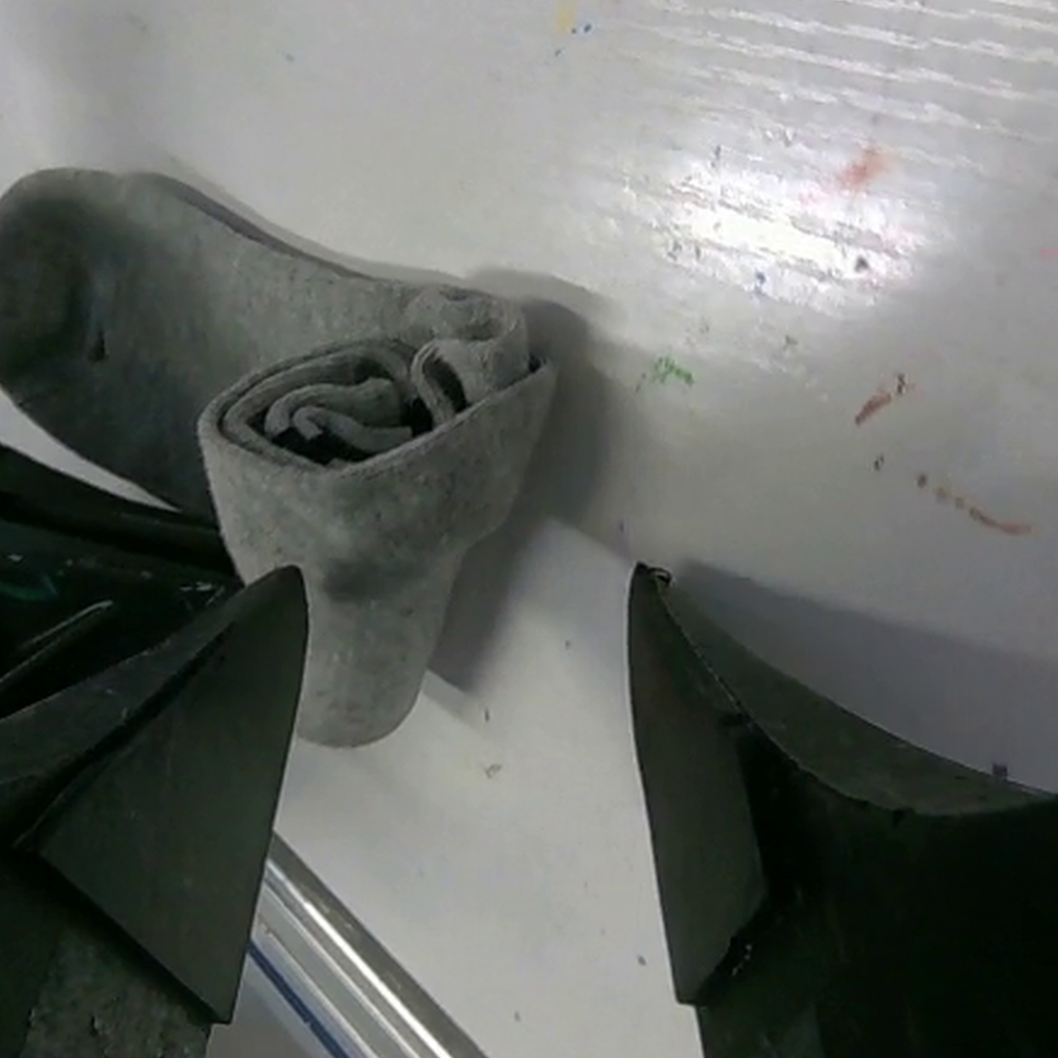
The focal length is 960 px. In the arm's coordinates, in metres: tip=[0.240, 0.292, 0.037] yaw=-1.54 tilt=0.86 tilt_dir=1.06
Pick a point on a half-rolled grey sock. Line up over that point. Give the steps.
Half-rolled grey sock: pixel (360, 484)
Spot straight below the gripper: (566, 538)
Offset right in the picture ~ -0.007 m
Offset up in the picture ~ 0.021 m
Picture right, in the arm's axes = (cos(yaw), sin(yaw)) = (cos(-1.54), sin(-1.54)) = (0.031, -1.000)
Picture up, in the arm's axes = (-sin(yaw), cos(yaw)) = (1.000, 0.031)
Move = offset right * picture right + offset up * picture up = -0.007 * (0.031, -1.000) + 0.021 * (1.000, 0.031) = (0.021, 0.008) m
Target = tip + move = (0.240, 0.292) + (0.021, 0.008) = (0.261, 0.300) m
Distance to move = sqrt(0.021**2 + 0.008**2) = 0.022 m
Lined up already (within 0.02 m)? 0.022 >= 0.02, so no
